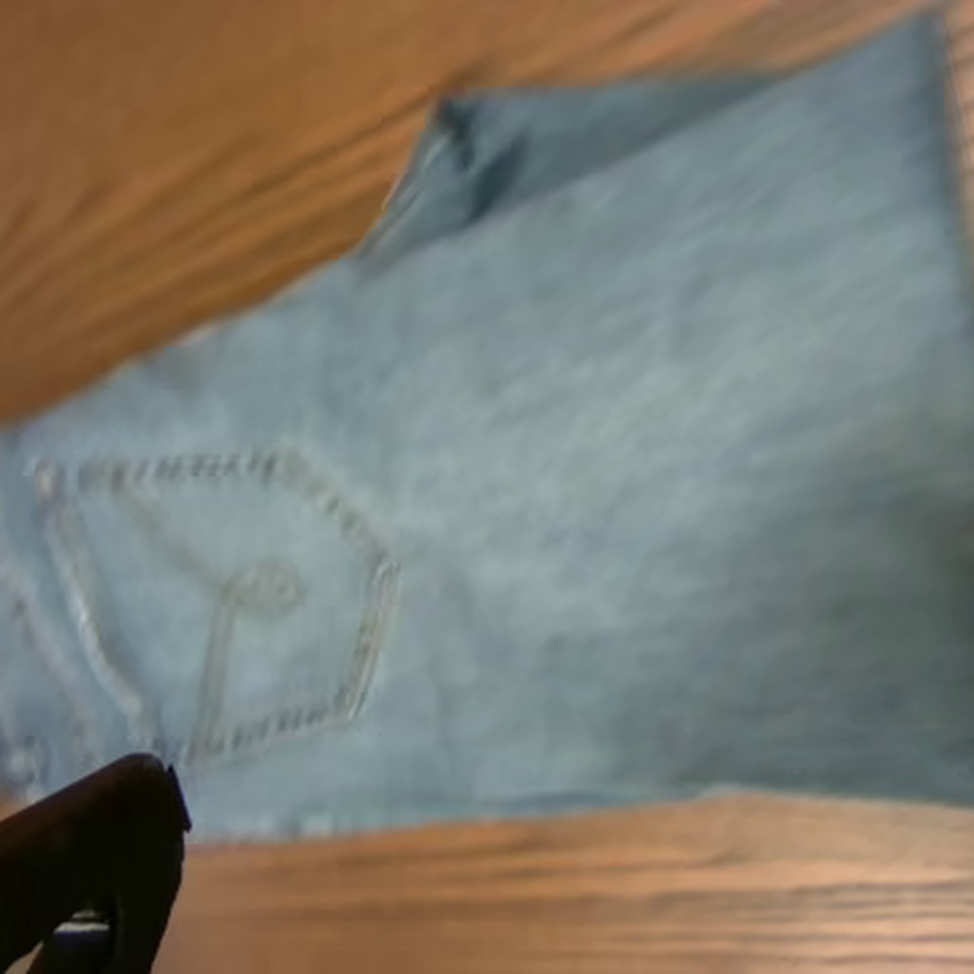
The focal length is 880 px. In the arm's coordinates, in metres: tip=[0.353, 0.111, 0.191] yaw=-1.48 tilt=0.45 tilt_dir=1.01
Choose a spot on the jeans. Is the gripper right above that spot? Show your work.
Jeans: pixel (534, 531)
Spot straight below the gripper: (803, 522)
Offset right in the image ≈ -0.085 m
Offset up in the image ≈ -0.011 m
Image right, in the arm's axes = (cos(yaw), sin(yaw)) = (cos(-1.48), sin(-1.48)) = (0.091, -0.996)
Image up, in the arm's axes = (-sin(yaw), cos(yaw)) = (0.996, 0.091)
Move = offset right * image right + offset up * image up = -0.085 * (0.091, -0.996) + (-0.011) * (0.996, 0.091) = (-0.019, 0.084) m
Target = tip + move = (0.353, 0.111) + (-0.019, 0.084) = (0.334, 0.195) m
Length of the move = sqrt((-0.019)^2 + 0.084^2) = 0.086 m
Lined up (within 0.02 m)? 0.086 >= 0.02, so no
